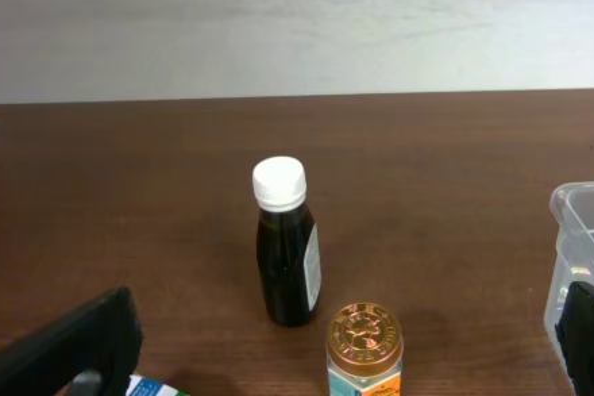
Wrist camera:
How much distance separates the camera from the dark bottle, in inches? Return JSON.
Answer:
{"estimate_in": 10.2}
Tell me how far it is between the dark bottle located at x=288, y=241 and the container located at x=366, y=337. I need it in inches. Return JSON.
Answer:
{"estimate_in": 2.8}
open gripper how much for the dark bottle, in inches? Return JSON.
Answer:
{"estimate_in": 1.5}
